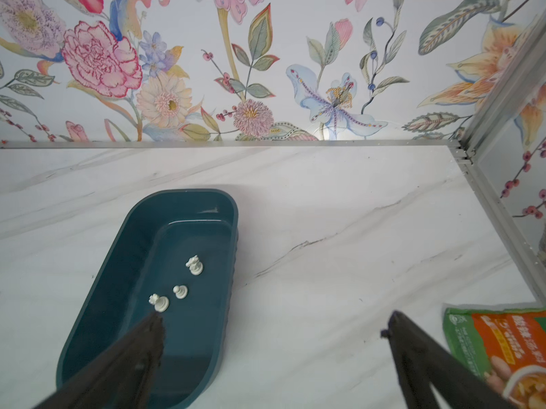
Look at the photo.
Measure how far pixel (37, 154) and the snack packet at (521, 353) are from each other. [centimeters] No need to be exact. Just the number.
92

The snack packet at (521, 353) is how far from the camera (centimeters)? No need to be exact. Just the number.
25

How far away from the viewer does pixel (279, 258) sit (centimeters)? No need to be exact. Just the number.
35

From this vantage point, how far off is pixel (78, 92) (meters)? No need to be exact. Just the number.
0.49

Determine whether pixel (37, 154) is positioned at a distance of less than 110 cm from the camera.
yep

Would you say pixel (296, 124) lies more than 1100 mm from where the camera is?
nope

